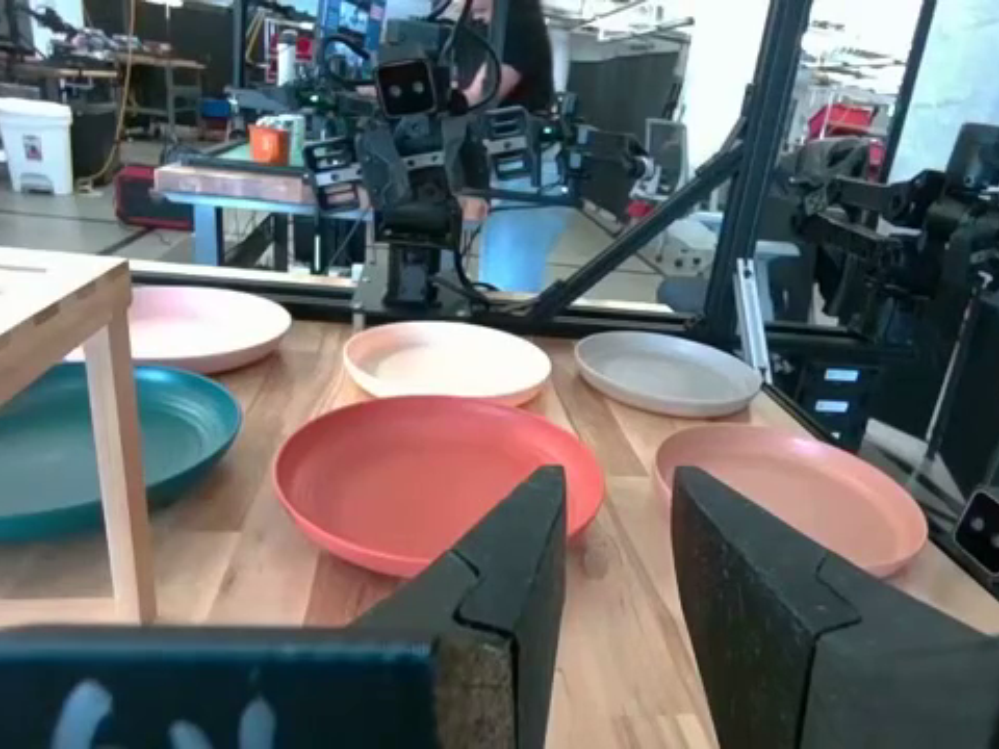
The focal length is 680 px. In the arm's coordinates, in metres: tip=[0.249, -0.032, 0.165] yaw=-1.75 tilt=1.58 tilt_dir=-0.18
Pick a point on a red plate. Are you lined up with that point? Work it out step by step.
Red plate: at (398, 467)
Going straight down, the gripper lands: below the picture
Gap right in the picture ~ -0.103 m
Gap up in the picture ~ 0.307 m
Picture right, in the arm's axes = (cos(yaw), sin(yaw)) = (cos(-1.75), sin(-1.75)) = (-0.178, -0.984)
Picture up, in the arm's axes = (-sin(yaw), cos(yaw)) = (0.984, -0.178)
Move = gap right * picture right + gap up * picture up = -0.103 * (-0.178, -0.984) + 0.307 * (0.984, -0.178) = (0.320, 0.047) m
New position = tip + move = (0.249, -0.032) + (0.320, 0.047) = (0.569, 0.015) m
Distance to move = sqrt(0.320**2 + 0.047**2) = 0.323 m
Lined up (within 0.02 m)? 0.323 >= 0.02, so no
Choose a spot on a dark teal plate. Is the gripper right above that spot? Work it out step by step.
Dark teal plate: at (9, 485)
Going straight down, the gripper lands: below the picture
Gap right in the picture ~ -0.310 m
Gap up in the picture ~ 0.241 m
Picture right, in the arm's axes = (cos(yaw), sin(yaw)) = (cos(-1.75), sin(-1.75)) = (-0.178, -0.984)
Picture up, in the arm's axes = (-sin(yaw), cos(yaw)) = (0.984, -0.178)
Move = gap right * picture right + gap up * picture up = -0.310 * (-0.178, -0.984) + 0.241 * (0.984, -0.178) = (0.292, 0.262) m
New position = tip + move = (0.249, -0.032) + (0.292, 0.262) = (0.541, 0.230) m
Distance to move = sqrt(0.292**2 + 0.262**2) = 0.392 m
Lined up (within 0.02 m)? 0.392 >= 0.02, so no
